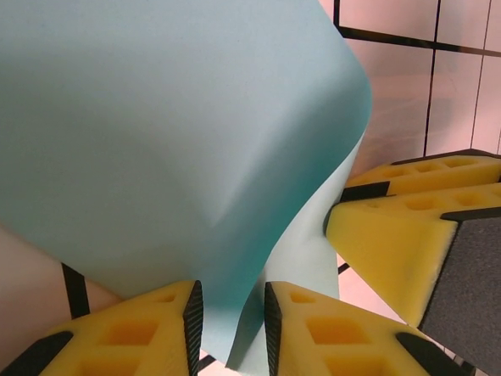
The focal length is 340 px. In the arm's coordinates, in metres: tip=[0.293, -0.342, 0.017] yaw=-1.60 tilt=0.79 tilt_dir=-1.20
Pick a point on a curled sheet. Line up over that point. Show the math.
Curled sheet: pixel (155, 116)
Spot straight below the gripper: (213, 285)
Offset right in the image ≈ -0.017 m
Offset up in the image ≈ 0.050 m
Image right, in the arm's axes = (cos(yaw), sin(yaw)) = (cos(-1.60), sin(-1.60)) = (-0.029, -1.000)
Image up, in the arm's axes = (-sin(yaw), cos(yaw)) = (1.000, -0.029)
Move = offset right × image right + offset up × image up = -0.017 × (-0.029, -1.000) + 0.050 × (1.000, -0.029) = (0.050, 0.016) m
Goal = tip + move = (0.293, -0.342) + (0.050, 0.016) = (0.343, -0.326) m
Length of the move = √(0.050² + 0.016²) = 0.052 m
Lined up before the move (within 0.02 m)? 0.052 ≥ 0.02, so no
